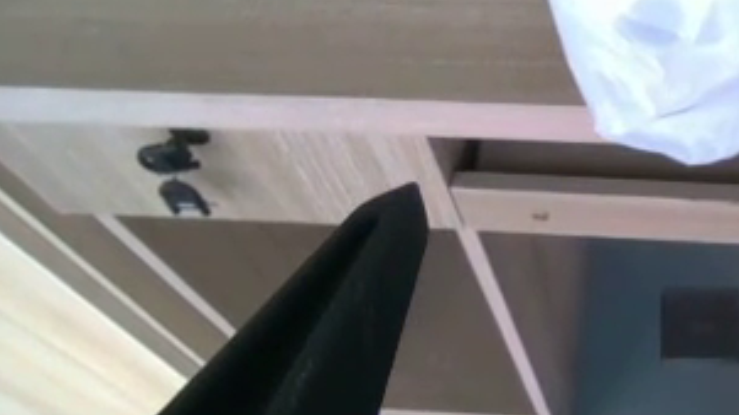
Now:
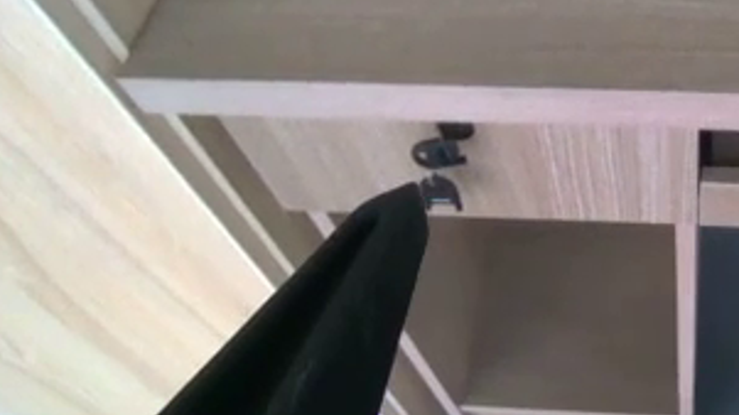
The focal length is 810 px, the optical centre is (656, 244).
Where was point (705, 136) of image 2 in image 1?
[459, 141]
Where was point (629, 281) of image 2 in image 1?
hidden
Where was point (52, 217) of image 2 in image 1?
out of view
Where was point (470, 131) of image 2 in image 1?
[205, 136]
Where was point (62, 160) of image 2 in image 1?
out of view
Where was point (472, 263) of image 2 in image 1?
hidden
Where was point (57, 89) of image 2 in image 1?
out of view
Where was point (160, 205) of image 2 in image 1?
out of view
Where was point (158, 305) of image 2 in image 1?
out of view
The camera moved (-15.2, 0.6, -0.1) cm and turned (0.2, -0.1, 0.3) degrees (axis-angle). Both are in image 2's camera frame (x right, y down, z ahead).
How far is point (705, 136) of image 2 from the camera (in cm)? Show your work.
Match in image 1: (459, 141)
Lens distortion: small
Without the rotation = (459, 141) rotated by (-0.2, 0.1, -0.3) degrees = (460, 145)
Shift in x = 460 - 705 = -245 px
Pixels from centre = 460 - 656 = -196 px
Depth = (focal length * move right - pixels from centre * move ahead) / shift = (810 * (-15.2) - (-196) * (-0.1)) / (-245) = (-12312 - 19.6) / (-245) = -12331.6 / (-245) = 50.3 cm
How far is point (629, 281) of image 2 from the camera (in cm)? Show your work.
Match in image 1: hidden, so can't triangulate
Depth ≈ 100.9 cm
